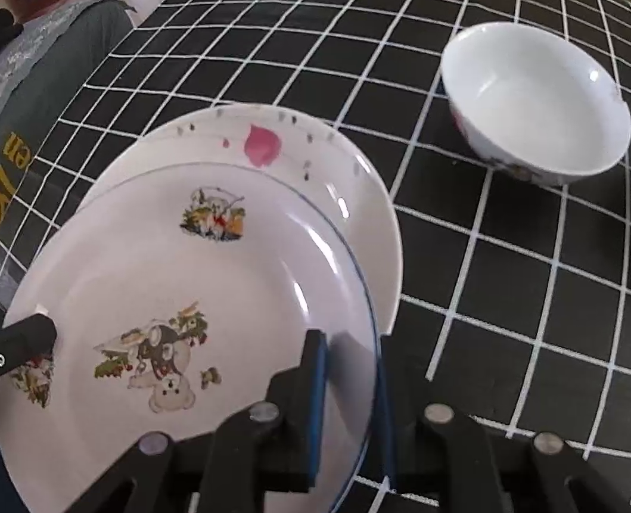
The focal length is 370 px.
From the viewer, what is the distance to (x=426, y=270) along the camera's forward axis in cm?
18.2

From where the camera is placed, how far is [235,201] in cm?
15.3

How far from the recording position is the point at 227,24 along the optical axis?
0.967 feet

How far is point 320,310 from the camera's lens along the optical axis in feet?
0.425

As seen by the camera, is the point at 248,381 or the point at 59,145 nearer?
the point at 248,381

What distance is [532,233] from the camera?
0.177 meters

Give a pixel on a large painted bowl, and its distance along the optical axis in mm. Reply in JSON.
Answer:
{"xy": [538, 106], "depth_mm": 179}

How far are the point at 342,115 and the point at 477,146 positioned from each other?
3.88 inches

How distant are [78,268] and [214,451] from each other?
0.465 ft

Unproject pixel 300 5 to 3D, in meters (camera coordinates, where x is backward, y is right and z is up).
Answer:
(-0.286, -0.020, 0.236)

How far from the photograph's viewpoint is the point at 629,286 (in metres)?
0.154

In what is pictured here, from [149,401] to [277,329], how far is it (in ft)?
0.214

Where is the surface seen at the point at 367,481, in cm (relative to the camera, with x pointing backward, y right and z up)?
(-15.0, 2.2, -10.8)

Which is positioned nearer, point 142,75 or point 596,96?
point 596,96

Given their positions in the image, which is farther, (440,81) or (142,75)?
(142,75)

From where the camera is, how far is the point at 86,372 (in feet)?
0.471

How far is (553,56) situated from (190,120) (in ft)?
0.733

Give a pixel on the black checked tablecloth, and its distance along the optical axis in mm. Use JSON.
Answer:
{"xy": [526, 320], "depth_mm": 163}

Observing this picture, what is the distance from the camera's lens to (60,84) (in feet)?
1.457
